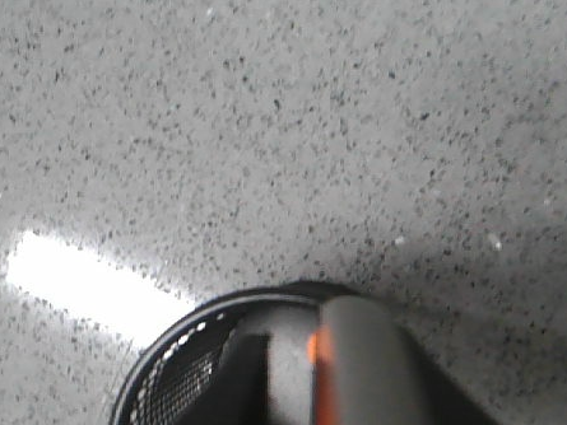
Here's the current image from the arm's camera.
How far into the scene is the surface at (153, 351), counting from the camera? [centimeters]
17.0
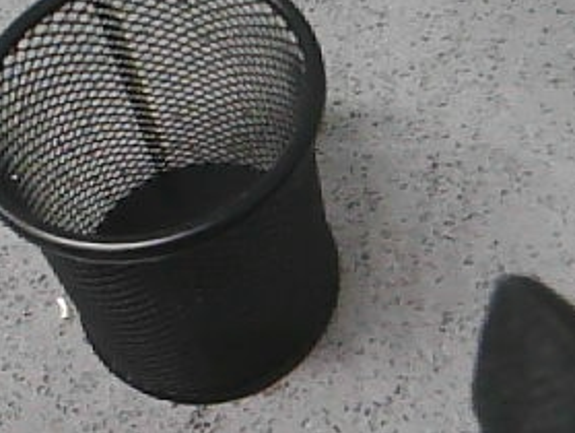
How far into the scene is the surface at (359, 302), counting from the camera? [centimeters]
30.8
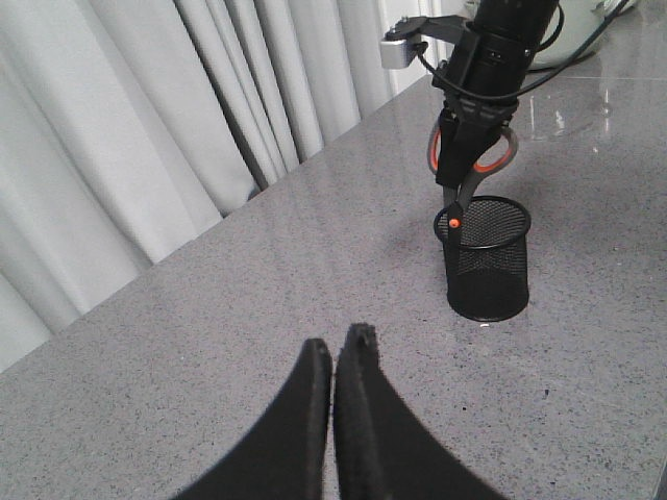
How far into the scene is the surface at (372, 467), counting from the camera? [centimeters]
6.7
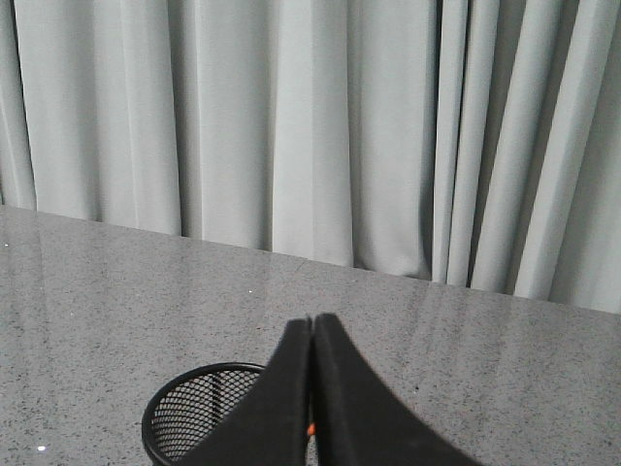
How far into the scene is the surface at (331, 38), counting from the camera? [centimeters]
62.3
